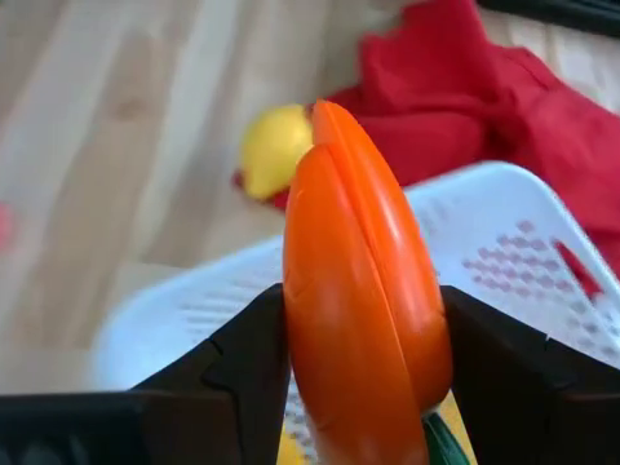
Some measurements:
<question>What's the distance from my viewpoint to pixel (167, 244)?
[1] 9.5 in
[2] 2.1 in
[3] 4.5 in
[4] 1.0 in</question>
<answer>1</answer>
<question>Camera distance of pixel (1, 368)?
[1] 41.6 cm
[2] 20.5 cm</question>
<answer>2</answer>
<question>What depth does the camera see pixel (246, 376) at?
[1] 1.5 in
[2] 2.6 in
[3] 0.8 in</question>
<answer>2</answer>
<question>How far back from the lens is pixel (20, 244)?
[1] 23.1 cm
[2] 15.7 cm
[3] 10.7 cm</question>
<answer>1</answer>
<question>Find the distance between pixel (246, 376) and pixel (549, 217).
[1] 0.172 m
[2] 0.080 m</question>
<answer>1</answer>
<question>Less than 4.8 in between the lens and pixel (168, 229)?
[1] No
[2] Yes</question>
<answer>1</answer>
